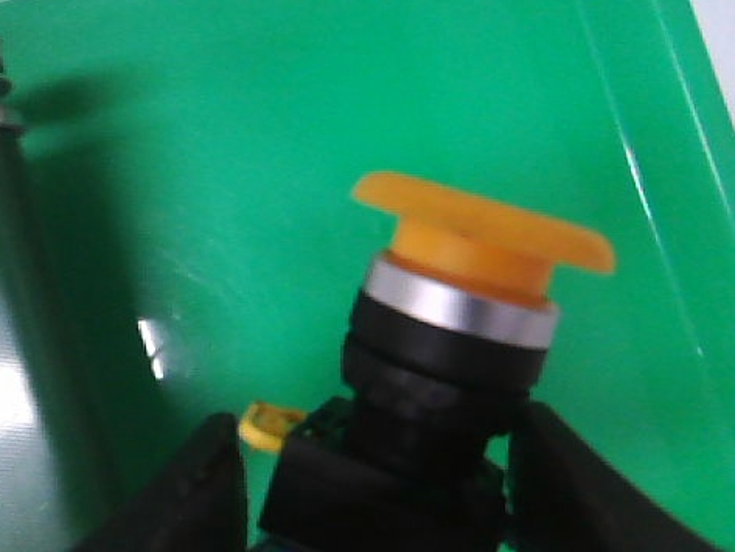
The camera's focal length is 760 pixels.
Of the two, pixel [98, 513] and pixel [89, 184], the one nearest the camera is pixel [98, 513].
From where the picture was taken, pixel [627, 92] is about 268 millimetres away.
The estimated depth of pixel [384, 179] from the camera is 115 millimetres.
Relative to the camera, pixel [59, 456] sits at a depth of 188 millimetres.
